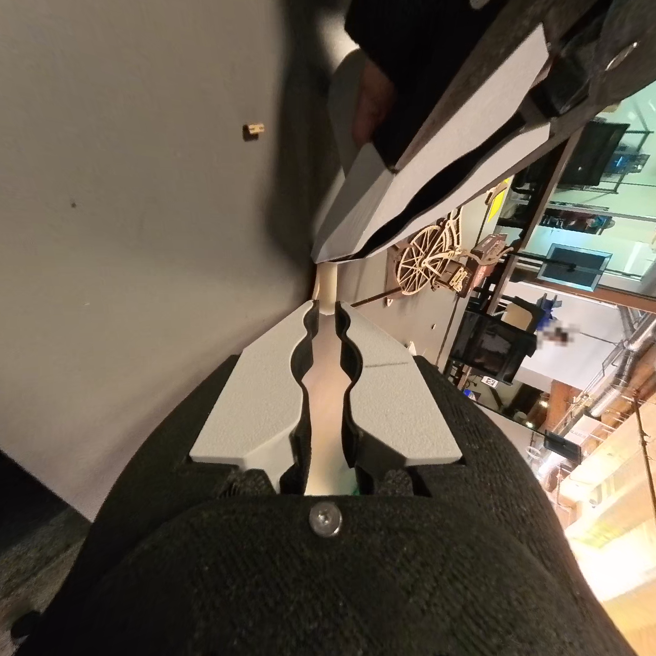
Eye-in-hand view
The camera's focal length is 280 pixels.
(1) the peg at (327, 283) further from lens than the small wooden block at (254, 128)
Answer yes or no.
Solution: yes
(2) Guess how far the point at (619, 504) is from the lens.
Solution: ~397.2 cm
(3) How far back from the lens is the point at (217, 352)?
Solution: ~11.7 cm
